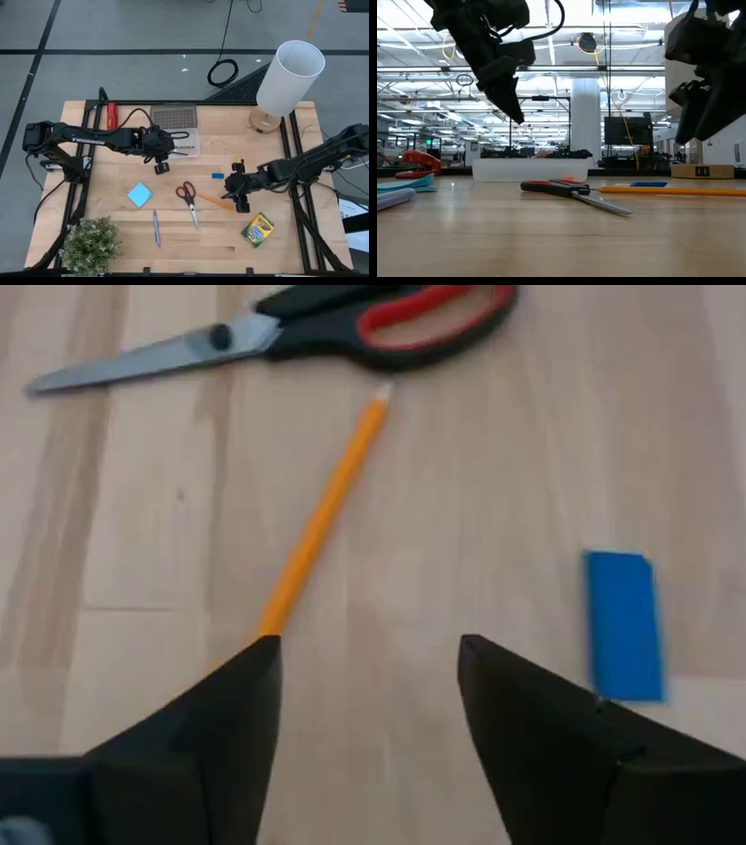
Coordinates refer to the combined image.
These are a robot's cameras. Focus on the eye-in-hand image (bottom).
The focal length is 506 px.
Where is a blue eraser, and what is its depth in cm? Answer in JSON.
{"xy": [622, 623], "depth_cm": 16.3}
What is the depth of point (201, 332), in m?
0.20
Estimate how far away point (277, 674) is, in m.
0.10
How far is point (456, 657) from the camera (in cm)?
16.6
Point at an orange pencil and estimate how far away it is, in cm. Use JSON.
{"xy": [319, 519], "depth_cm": 17.7}
